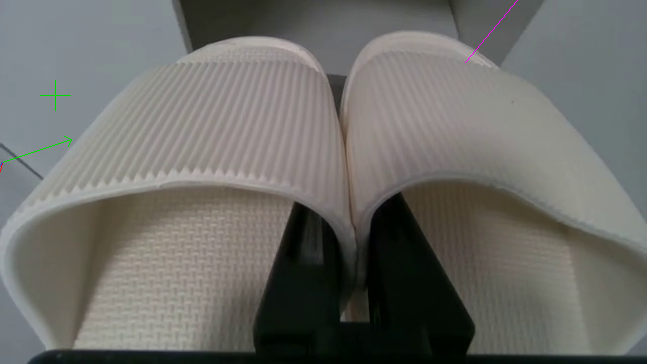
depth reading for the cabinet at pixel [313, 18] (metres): 0.373
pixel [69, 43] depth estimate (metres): 0.252
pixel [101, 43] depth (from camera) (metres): 0.250
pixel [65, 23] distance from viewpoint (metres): 0.238
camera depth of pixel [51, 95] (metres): 0.297
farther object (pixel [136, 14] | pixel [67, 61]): pixel [67, 61]
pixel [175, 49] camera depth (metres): 0.251
